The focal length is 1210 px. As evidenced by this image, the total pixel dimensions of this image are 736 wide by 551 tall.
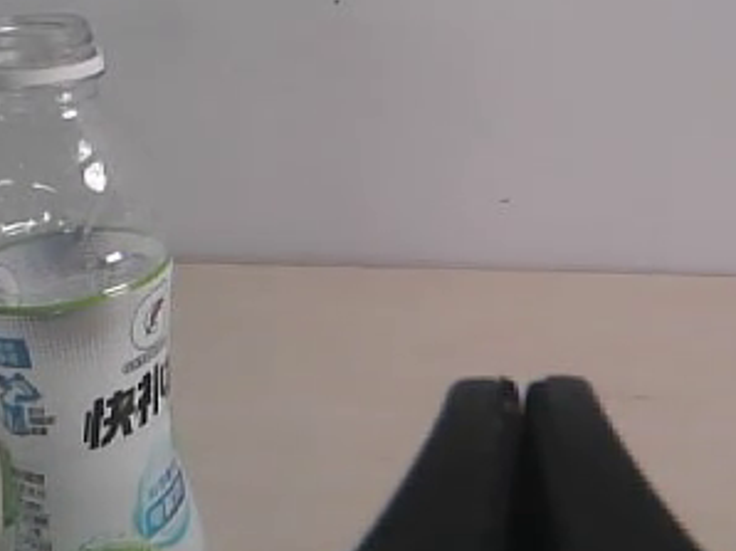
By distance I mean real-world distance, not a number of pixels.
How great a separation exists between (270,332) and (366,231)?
0.345 feet

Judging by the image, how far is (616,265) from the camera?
29.37 inches

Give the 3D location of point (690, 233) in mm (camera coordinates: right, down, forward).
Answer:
(195, -24, 725)

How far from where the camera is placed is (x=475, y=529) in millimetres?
86

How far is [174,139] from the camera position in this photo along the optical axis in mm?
777

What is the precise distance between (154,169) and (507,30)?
0.25 metres

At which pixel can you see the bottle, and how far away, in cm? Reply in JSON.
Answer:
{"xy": [70, 376], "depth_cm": 42.7}

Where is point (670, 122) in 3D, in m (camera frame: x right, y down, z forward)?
(0.177, -0.089, 0.696)

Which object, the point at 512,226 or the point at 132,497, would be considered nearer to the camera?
the point at 132,497

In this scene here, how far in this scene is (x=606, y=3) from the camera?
67.2 cm

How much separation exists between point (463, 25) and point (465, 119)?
0.192ft

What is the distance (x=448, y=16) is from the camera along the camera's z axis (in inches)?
27.48

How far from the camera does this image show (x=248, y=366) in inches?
26.29

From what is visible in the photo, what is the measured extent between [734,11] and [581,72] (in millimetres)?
95

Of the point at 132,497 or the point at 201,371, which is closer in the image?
the point at 132,497

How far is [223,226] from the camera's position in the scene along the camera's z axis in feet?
2.62

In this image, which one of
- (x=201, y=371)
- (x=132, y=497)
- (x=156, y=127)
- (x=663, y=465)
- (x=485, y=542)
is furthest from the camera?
(x=156, y=127)

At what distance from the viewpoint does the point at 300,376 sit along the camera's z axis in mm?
655
